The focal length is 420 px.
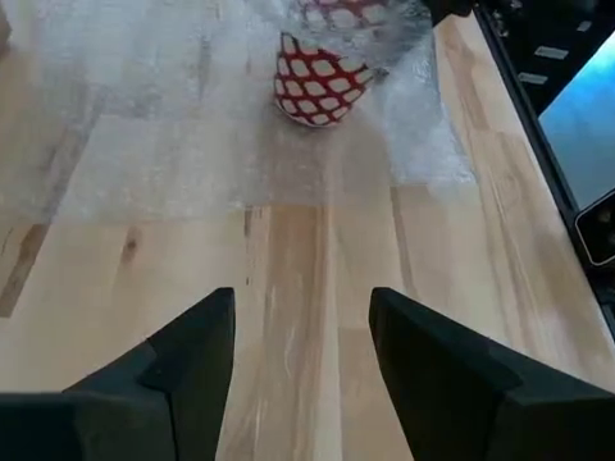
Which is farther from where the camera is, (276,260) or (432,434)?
(276,260)

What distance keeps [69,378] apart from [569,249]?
13.33 inches

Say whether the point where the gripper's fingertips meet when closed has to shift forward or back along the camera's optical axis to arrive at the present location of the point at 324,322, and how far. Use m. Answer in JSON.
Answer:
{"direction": "forward", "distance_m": 0.132}

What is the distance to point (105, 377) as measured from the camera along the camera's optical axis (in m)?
0.058

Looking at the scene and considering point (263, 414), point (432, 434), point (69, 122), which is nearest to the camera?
point (432, 434)

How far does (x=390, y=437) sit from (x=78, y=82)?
1.047 feet

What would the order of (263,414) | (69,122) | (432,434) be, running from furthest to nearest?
1. (69,122)
2. (263,414)
3. (432,434)

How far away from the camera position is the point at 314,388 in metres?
0.219

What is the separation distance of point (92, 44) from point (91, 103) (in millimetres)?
73

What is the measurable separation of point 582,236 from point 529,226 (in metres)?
0.033

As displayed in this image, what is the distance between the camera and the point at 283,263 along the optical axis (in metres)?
0.257

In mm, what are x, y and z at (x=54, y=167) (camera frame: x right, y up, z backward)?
(-164, 41, -254)

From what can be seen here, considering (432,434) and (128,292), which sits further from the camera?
(128,292)

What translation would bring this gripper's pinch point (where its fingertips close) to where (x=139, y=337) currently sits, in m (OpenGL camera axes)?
(-0.089, -0.036, -0.100)

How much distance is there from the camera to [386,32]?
26.3 cm

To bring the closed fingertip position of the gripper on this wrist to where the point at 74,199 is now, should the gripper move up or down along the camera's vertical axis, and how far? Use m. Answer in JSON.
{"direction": "up", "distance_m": 0.040}

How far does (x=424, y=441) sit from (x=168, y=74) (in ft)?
1.077

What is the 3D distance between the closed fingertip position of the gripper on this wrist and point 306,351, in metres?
0.128

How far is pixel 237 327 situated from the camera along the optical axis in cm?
22.7

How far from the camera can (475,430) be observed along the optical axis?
65 millimetres

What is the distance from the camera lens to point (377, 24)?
26.2 cm

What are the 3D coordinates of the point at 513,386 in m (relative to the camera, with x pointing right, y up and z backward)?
(0.029, -0.022, -0.061)

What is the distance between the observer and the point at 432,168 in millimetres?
338

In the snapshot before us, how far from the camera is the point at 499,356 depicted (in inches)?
2.78

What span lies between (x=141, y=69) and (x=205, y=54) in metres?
0.059

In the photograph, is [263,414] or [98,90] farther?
[98,90]

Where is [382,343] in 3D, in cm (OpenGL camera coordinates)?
(1.7, -2.6, -9.8)
